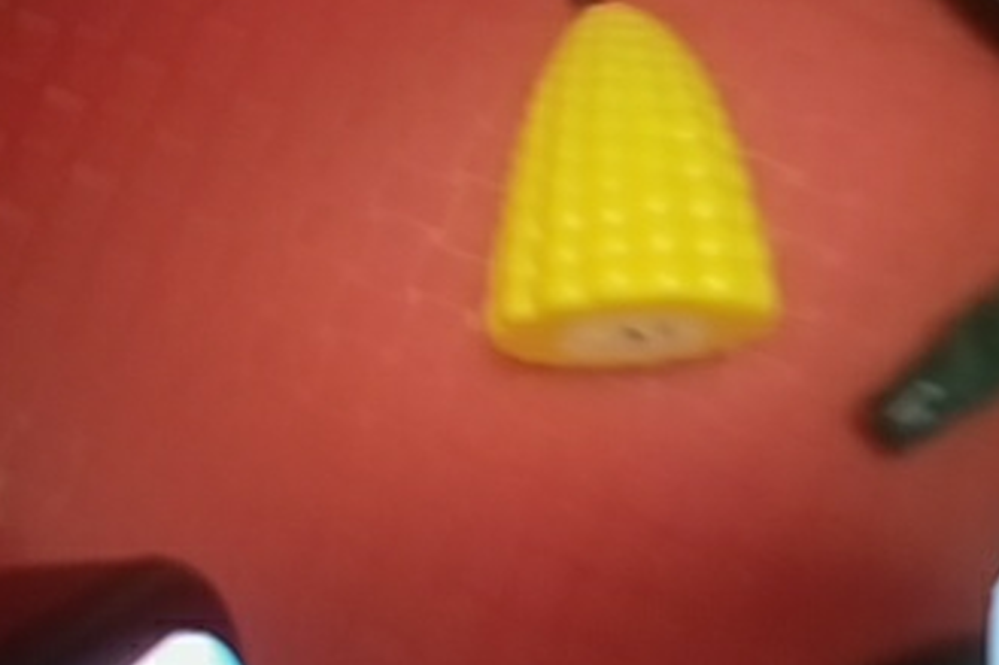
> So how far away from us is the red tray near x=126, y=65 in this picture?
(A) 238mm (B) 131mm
B
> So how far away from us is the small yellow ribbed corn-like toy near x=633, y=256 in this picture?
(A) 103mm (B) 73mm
A
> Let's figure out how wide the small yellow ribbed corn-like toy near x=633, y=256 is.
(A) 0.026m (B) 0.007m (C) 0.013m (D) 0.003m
A
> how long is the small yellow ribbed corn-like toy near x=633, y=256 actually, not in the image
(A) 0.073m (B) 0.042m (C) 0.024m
B
